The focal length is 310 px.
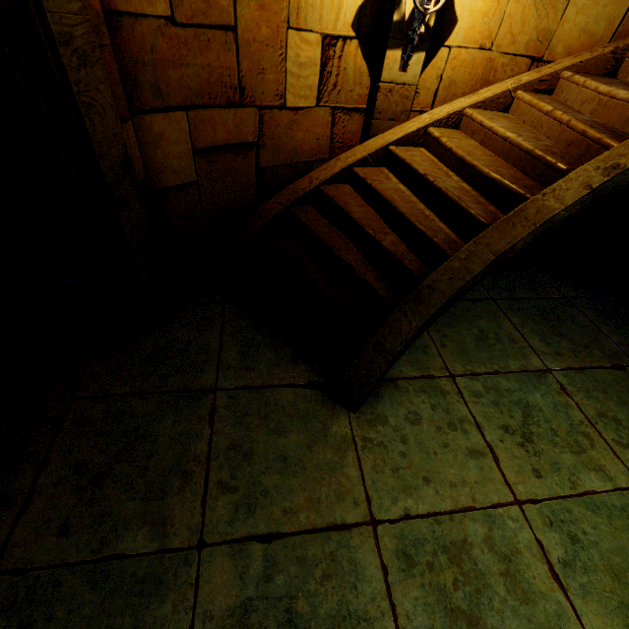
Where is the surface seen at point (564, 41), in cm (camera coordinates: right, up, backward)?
(279, 304, -351)

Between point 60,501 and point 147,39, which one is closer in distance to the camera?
point 60,501

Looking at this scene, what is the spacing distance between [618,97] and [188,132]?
3.65 metres

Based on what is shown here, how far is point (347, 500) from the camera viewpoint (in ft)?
7.30

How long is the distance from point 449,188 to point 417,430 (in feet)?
7.29

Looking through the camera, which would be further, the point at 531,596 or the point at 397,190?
the point at 397,190

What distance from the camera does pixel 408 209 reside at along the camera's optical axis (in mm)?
3150

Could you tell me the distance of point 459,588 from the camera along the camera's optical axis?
1.94m

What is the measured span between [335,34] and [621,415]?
15.4 ft

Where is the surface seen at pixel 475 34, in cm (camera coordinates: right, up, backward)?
(180, 312, -351)

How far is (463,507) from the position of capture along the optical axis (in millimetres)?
2271

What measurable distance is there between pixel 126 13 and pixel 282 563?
3.87 meters

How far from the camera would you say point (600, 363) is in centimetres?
345

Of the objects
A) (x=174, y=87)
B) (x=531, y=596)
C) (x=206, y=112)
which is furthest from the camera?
(x=206, y=112)

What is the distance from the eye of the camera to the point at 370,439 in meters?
2.56

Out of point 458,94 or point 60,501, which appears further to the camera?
point 458,94

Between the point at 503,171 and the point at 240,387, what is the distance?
2.99 meters

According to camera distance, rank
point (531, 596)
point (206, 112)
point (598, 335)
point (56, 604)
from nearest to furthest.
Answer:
point (56, 604) < point (531, 596) < point (206, 112) < point (598, 335)

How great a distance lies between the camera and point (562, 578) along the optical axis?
203 centimetres

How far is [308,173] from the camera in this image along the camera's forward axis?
13.0ft

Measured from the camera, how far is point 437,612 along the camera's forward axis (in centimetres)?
185

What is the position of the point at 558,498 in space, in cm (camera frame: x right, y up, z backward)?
(184, -139, -238)

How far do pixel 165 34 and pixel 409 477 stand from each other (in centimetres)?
393
